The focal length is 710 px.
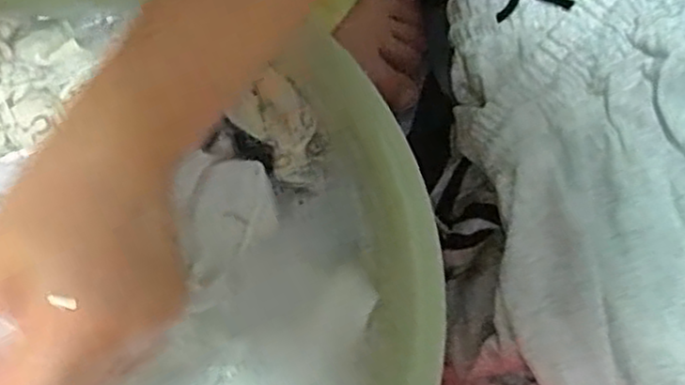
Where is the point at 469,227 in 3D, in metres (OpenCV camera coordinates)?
(0.073, 0.021, 0.411)

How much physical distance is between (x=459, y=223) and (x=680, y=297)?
0.121 m

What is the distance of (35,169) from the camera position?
0.262 m

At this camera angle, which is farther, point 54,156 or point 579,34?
point 579,34

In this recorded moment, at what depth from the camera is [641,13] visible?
378 mm

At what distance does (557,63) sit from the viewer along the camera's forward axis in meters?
0.390

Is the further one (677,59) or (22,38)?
(22,38)

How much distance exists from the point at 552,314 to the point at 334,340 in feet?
0.372

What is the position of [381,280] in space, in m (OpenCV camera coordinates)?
(0.020, 0.046, 0.372)

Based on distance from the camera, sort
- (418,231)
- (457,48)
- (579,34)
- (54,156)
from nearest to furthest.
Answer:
(54,156)
(418,231)
(579,34)
(457,48)

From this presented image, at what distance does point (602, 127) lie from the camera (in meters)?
0.376

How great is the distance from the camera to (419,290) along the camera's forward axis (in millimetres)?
355

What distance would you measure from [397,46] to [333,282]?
199mm

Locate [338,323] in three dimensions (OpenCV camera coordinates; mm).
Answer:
(-2, 70, 376)

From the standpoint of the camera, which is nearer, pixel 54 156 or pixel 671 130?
pixel 54 156

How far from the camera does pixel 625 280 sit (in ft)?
1.178

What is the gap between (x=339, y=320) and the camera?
1.235 feet

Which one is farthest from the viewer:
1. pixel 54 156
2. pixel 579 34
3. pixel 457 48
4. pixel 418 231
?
pixel 457 48

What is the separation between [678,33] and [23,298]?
333 mm

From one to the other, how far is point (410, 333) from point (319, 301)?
53 mm

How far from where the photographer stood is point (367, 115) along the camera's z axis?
365 mm

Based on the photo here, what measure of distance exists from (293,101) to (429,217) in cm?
10.6

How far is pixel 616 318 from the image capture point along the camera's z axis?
1.177 ft
